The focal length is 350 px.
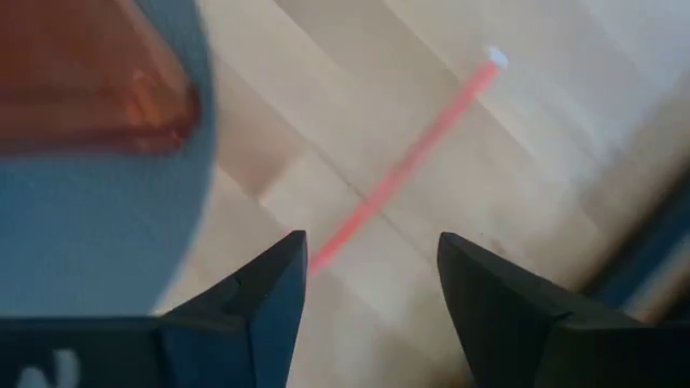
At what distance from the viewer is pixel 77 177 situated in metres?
0.22

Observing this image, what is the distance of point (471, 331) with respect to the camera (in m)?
0.09

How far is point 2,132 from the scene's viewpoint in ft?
0.64

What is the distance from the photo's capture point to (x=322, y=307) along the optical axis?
0.22m

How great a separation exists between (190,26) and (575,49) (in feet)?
0.81

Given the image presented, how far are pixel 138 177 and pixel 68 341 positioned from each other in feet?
0.69

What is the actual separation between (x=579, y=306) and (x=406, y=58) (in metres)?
0.19

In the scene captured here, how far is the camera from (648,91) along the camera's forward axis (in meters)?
0.23

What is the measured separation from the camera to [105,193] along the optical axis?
21.7 cm

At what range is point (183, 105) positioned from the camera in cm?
20.8

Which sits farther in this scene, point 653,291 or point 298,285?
point 653,291

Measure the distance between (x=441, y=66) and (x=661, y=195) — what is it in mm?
169

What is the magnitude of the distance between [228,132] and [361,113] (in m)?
0.09

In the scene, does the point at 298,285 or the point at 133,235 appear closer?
the point at 298,285

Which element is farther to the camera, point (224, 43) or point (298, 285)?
point (224, 43)

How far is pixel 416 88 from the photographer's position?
223 mm

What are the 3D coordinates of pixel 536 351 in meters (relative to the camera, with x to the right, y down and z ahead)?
(0.035, 0.029, 0.063)

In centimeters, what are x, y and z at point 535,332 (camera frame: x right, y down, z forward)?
(3.5, 2.6, 6.3)

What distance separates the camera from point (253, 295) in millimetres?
65

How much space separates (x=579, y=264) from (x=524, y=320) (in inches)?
7.97

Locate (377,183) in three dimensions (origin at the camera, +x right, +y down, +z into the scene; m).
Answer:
(0.022, -0.005, 0.223)
